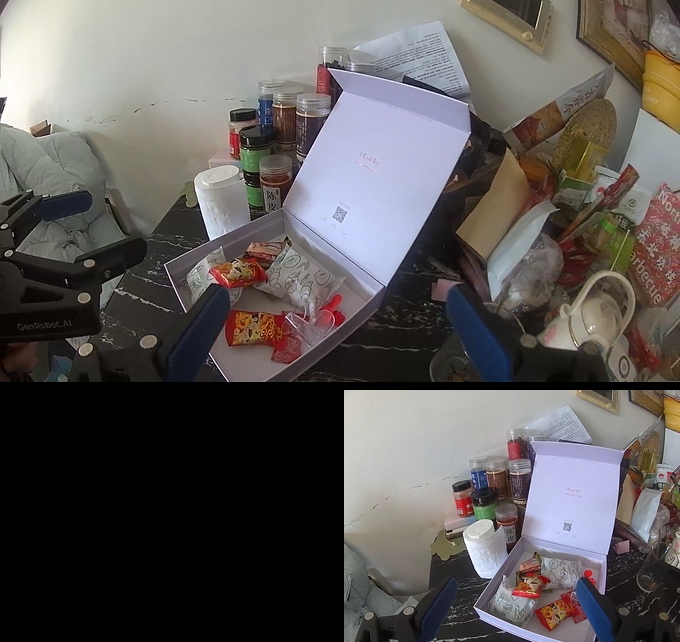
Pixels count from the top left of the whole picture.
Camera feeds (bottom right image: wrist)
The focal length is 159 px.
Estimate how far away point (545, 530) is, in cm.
38.9
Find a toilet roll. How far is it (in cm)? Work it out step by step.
Pixel: (484, 550)
Edges: (469, 555), (505, 541)
Apparent size = √((505 - 469)² + (555 - 541)²) = 39 px
True size ≈ 8.6 cm
Depth = focal length · true size / apparent size = 159 · 8.6 / 39 = 35.1 cm
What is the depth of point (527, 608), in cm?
26.7
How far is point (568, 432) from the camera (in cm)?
44.6
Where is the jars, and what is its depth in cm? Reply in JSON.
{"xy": [498, 487], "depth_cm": 43.9}
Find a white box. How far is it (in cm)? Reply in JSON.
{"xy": [535, 627], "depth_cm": 27.2}
